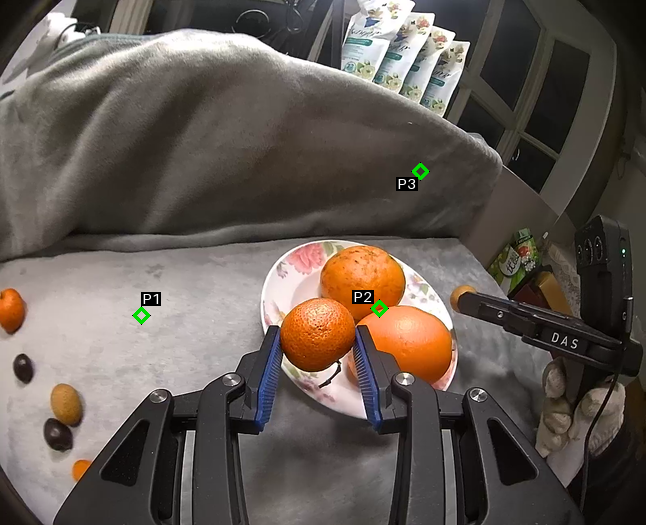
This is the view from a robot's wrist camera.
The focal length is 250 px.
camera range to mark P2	18.4 cm
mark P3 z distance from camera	29.7 cm
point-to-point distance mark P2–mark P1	19.2 cm
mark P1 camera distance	16.1 cm
